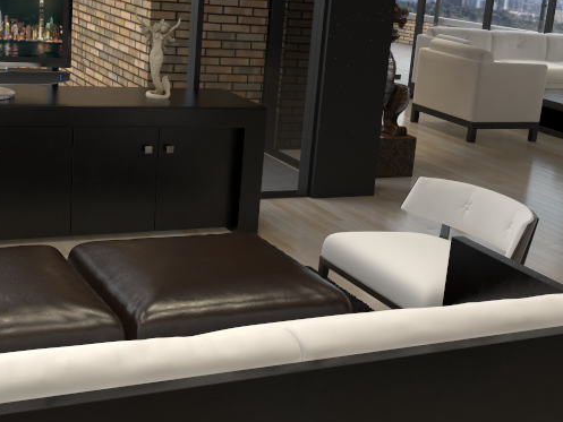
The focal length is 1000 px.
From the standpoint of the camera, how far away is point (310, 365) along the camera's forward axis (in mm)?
2208

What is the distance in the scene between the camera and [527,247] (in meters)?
4.06

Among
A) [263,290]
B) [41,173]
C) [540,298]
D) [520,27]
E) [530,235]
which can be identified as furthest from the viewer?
[520,27]

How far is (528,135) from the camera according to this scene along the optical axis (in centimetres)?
957

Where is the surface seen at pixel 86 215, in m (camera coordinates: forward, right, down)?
(5.35, -1.03, 0.03)

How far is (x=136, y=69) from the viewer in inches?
236

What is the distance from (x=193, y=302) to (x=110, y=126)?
6.73ft

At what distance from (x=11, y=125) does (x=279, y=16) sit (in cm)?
204

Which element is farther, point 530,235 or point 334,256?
point 334,256

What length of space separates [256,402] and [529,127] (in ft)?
25.7

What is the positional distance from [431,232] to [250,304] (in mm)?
2886

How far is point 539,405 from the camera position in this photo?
8.40ft

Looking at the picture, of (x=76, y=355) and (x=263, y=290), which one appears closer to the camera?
(x=76, y=355)

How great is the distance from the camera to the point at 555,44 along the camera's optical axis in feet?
39.6

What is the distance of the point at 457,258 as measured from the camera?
3300 mm

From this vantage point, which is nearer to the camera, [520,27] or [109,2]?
[109,2]

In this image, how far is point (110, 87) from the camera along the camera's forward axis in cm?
573

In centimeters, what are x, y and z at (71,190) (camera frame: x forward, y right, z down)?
(529, -109, -10)

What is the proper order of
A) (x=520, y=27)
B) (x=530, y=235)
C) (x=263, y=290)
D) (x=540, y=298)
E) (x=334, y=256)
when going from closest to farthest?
1. (x=540, y=298)
2. (x=263, y=290)
3. (x=530, y=235)
4. (x=334, y=256)
5. (x=520, y=27)

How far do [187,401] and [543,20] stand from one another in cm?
1121

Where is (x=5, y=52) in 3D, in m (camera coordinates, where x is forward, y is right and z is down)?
(5.15, -1.39, -0.80)

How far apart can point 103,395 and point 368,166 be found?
4.96 metres

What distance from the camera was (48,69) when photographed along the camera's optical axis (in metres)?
5.35
